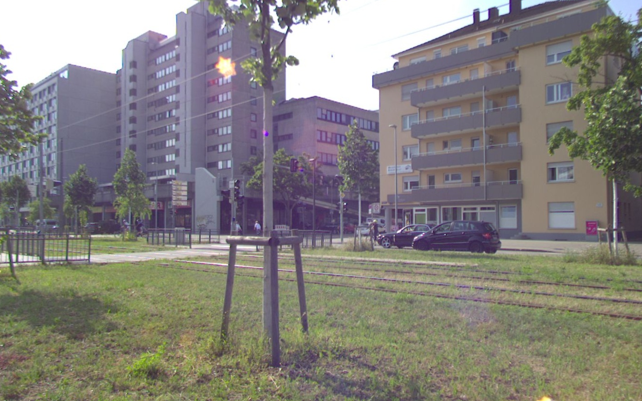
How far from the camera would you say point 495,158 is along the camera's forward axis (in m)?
36.0

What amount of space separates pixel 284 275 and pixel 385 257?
5792 millimetres

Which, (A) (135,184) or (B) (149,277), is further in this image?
(A) (135,184)

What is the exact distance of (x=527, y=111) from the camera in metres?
34.6

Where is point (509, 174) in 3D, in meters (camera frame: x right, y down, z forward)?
(14.88, -1.99, 37.02)

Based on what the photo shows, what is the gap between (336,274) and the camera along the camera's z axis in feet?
42.0

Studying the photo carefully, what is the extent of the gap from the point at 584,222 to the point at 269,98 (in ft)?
107

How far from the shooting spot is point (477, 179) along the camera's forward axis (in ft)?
127

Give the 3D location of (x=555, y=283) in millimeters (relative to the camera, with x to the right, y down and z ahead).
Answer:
(5076, 1740, 10141)

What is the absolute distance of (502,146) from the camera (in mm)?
37224

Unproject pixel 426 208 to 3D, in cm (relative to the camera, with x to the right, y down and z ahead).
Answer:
(938, 66, 4197)

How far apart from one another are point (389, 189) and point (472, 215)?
8.35 metres

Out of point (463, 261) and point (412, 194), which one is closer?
point (463, 261)

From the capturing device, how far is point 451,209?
1615 inches

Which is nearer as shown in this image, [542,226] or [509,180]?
[542,226]

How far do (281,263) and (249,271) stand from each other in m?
2.49

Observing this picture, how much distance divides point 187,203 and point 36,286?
56556mm

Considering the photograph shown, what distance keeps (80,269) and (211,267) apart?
12.4 ft

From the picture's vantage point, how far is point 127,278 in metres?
12.1

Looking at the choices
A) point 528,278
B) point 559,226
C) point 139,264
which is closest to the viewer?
point 528,278

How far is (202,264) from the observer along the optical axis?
16626 millimetres

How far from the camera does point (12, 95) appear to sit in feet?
38.7

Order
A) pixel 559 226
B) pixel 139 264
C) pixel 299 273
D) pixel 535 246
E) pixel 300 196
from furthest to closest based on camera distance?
1. pixel 300 196
2. pixel 559 226
3. pixel 535 246
4. pixel 139 264
5. pixel 299 273
